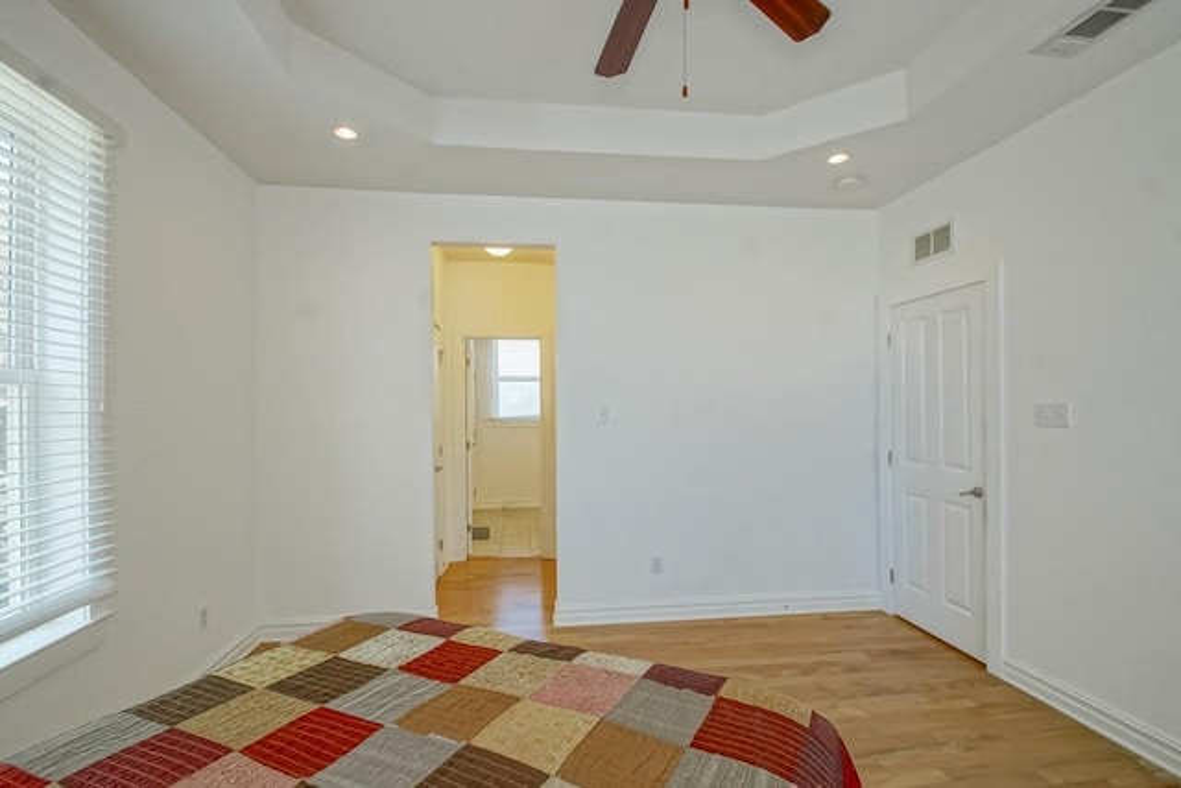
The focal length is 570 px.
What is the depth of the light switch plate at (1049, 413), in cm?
255.7
